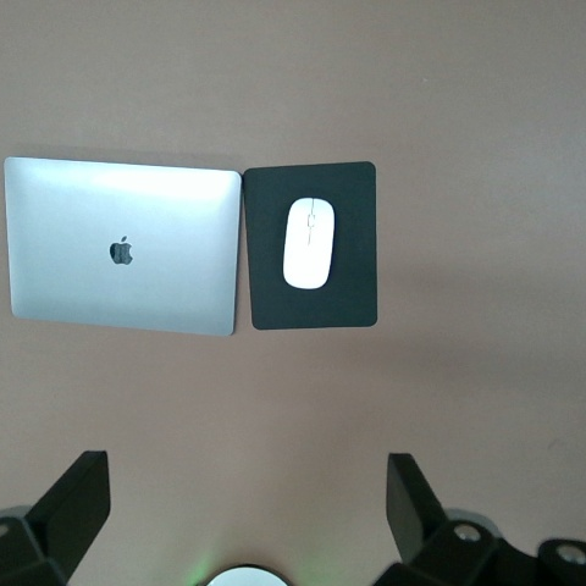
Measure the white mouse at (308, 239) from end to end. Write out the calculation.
Physical size ≈ 11.4 cm
Opposite edges: (304, 289), (313, 197)
Size in pixels = √((313 − 304)² + (289 − 197)²) = 92 px
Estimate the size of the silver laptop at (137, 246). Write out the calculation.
Physical size ≈ 30.2 cm
Opposite edges: (9, 239), (236, 253)
Size in pixels = √((236 − 9)² + (253 − 239)²) = 227 px
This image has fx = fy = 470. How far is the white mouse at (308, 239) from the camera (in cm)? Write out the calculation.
Distance from the camera = focal length × physical size / size in pixels = 470 × 11.4 / 92 = 58.2 cm
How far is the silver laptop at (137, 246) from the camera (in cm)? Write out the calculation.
Distance from the camera = focal length × physical size / size in pixels = 470 × 30.2 / 227 = 62.5 cm
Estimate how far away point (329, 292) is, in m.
0.615
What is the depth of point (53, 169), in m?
0.593
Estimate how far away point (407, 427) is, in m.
0.649
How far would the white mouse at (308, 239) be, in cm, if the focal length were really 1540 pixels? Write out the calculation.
Distance from the camera = focal length × physical size / size in pixels = 1540 × 11.4 / 92 = 190.8 cm
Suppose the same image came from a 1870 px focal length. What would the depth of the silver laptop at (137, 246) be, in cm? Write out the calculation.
Distance from the camera = focal length × physical size / size in pixels = 1870 × 30.2 / 227 = 248.8 cm
